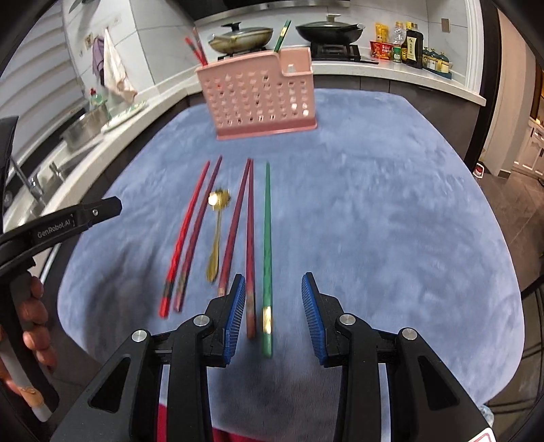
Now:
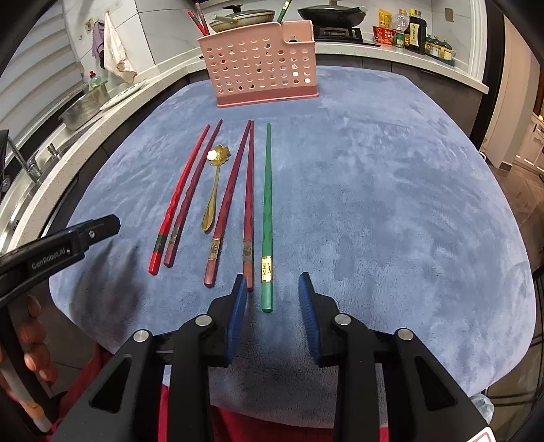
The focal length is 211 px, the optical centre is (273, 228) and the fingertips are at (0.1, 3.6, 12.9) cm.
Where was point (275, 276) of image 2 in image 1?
[275, 326]
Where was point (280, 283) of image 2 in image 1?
[279, 333]
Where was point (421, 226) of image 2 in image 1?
[411, 273]
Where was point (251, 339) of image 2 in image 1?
[254, 379]
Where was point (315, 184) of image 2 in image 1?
[312, 233]
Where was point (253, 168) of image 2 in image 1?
[253, 215]
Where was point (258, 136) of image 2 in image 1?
[257, 178]
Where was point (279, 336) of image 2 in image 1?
[278, 378]
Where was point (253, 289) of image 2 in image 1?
[255, 337]
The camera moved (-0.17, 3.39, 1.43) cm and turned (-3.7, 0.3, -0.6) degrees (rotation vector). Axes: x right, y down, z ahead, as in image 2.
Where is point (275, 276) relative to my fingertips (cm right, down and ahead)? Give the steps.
In image 1: (275, 326)
Lens distortion: too large to triangulate
Depth by eye ≈ 14.8 cm
Right of the camera = (x − centre x) × depth / focal length = (275 − 273) × 14.8 / 211 = 0.1 cm
Down from the camera = (y − centre y) × depth / focal length = (276 − 228) × 14.8 / 211 = 3.4 cm
Offset = (right, down, depth) − fingertips = (0.1, 3.4, 14.8) − (0.1, 3.6, 12.9) = (0.0, -0.2, 1.9) cm
Would the fingertips close on that exact spot? no
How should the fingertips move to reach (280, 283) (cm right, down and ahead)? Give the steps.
In image 1: (279, 333)
Lens distortion: too large to triangulate
Depth by eye ≈ 14.4 cm
Right of the camera = (x − centre x) × depth / focal length = (280 − 273) × 14.4 / 211 = 0.5 cm
Down from the camera = (y − centre y) × depth / focal length = (283 − 228) × 14.4 / 211 = 3.8 cm
Offset = (right, down, depth) − fingertips = (0.5, 3.8, 14.4) − (0.1, 3.6, 12.9) = (0.4, 0.2, 1.5) cm
Would the fingertips close on that exact spot? maybe
